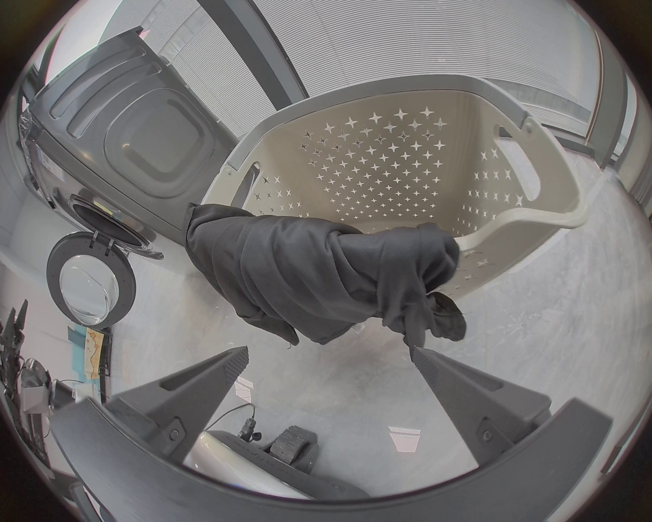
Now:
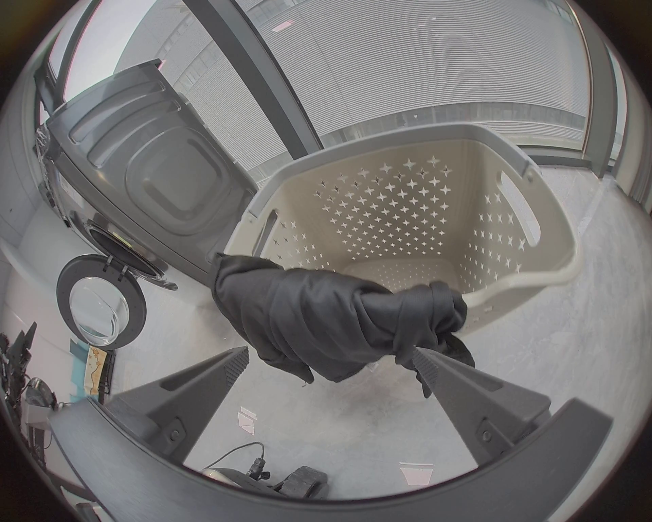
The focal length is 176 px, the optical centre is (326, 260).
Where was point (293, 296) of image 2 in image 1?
[265, 239]
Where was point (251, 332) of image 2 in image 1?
[225, 285]
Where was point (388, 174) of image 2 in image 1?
[378, 124]
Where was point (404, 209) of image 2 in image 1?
[396, 165]
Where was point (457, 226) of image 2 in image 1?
[450, 187]
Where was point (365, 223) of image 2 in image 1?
[353, 180]
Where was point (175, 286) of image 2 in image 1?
[161, 255]
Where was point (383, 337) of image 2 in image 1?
[365, 286]
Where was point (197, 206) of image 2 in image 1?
[178, 167]
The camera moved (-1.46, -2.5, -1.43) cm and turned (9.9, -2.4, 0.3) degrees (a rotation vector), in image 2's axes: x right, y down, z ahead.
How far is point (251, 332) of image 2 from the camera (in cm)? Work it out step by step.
Same point in image 1: (225, 285)
Lens distortion: too large to triangulate
Estimated depth ~ 17.4 cm
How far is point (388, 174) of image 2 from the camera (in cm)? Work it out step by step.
Same point in image 1: (378, 124)
Lens distortion: too large to triangulate
Estimated depth ~ 28.1 cm
